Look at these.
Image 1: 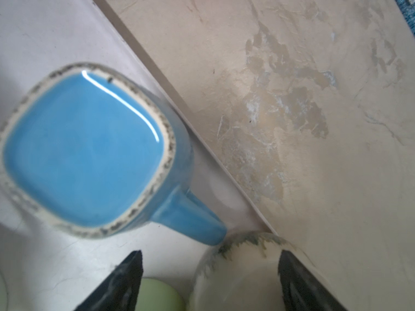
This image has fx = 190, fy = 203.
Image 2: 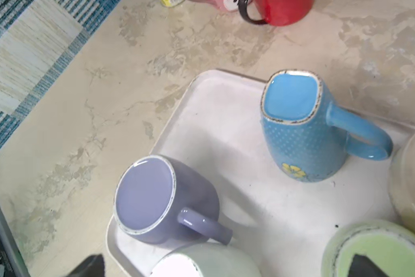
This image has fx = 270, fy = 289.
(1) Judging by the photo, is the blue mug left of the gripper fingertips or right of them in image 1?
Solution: Left
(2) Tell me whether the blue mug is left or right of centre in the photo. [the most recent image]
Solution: Right
